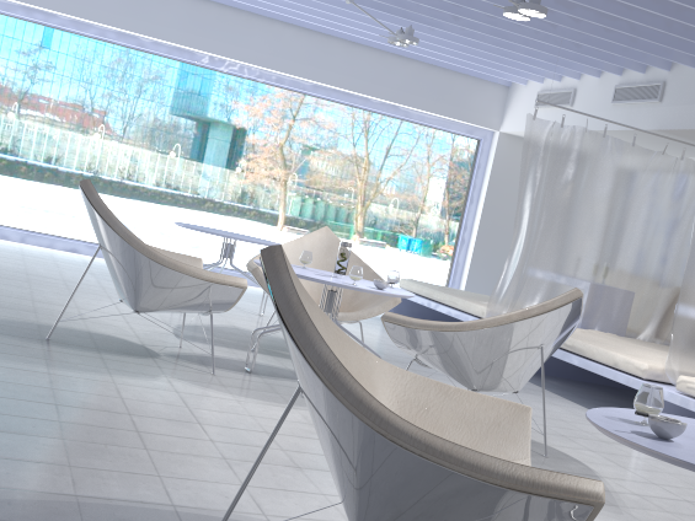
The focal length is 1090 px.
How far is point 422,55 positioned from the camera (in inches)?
414

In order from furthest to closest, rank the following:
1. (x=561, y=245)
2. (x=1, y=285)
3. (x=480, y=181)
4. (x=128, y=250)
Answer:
(x=480, y=181) > (x=561, y=245) > (x=1, y=285) > (x=128, y=250)

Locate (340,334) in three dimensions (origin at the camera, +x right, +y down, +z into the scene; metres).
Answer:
(-0.02, 0.18, 2.66)

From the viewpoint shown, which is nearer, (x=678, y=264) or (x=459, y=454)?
(x=459, y=454)

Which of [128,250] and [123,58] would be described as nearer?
[128,250]

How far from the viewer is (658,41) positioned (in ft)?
24.0

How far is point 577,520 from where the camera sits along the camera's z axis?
2014 millimetres

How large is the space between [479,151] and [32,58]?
4.55 meters

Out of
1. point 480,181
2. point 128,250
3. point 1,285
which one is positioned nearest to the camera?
point 128,250

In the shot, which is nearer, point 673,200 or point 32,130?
point 673,200

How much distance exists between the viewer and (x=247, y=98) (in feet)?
39.1

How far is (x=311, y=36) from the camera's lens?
33.5 feet

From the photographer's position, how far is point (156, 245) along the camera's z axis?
464 inches

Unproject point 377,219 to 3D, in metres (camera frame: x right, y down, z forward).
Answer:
(0.34, -0.47, 12.48)

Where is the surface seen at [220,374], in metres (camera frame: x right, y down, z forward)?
(-0.59, 0.53, 5.15)

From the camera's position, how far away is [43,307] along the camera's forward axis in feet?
20.1

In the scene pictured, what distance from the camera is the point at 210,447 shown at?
12.0ft

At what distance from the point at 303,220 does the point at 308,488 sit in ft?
29.3

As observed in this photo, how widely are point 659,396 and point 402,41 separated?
636 centimetres

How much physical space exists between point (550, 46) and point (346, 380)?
704 centimetres

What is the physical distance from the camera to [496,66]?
32.9ft

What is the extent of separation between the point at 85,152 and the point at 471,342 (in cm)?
768

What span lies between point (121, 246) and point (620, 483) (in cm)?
241
